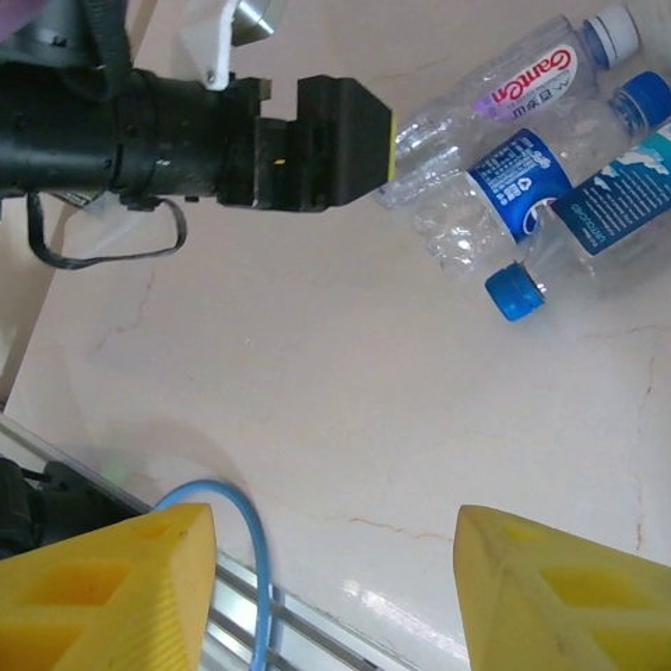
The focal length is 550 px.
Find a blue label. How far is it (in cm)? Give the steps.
Pixel: (520, 175)
Edges: (494, 204), (556, 161)
Apparent span = √((556 − 494)² + (204 − 161)²) = 75 px
Real span ≈ 4.0 cm
Depth = focal length × real span / apparent span = 550 × 4.0 / 75 = 29.3 cm
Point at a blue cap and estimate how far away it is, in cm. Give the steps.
Pixel: (512, 287)
Edges: (499, 270), (529, 313)
Apparent span = √((529 − 499)² + (313 − 270)²) = 52 px
Real span ≈ 3.0 cm
Depth = focal length × real span / apparent span = 550 × 3.0 / 52 = 31.7 cm
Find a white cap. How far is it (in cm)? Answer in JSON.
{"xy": [614, 27], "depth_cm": 31.8}
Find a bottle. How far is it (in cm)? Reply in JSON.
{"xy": [645, 208], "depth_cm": 26.9}
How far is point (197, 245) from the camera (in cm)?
54.0
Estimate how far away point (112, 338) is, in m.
0.58
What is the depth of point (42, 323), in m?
0.67
